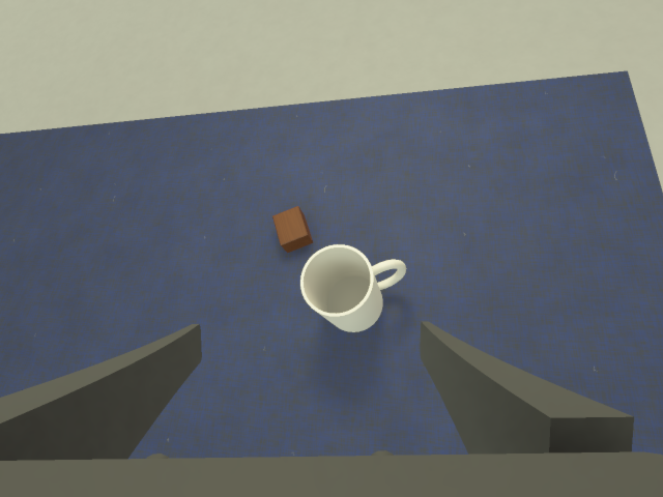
[request] Is the spot at pixel (588, 363) at less than 30 inches from the camera?
[reply] yes
[request] Estimate the distance between the camera and the block seen at (292, 229). (in inches)
[reply] About 18.9 inches.
[request] Which has the lower depth value, the mug seen at (346, 286) or the spot at pixel (3, 115)?
[reply] The mug seen at (346, 286) is closest.
[request] What distance separates the spot at pixel (94, 38) from the camera in inches?
[reply] 82.4 inches from the camera.
[request] i need the depth for the spot at pixel (385, 217)
(in inches)
[reply] That's 19.3 inches.
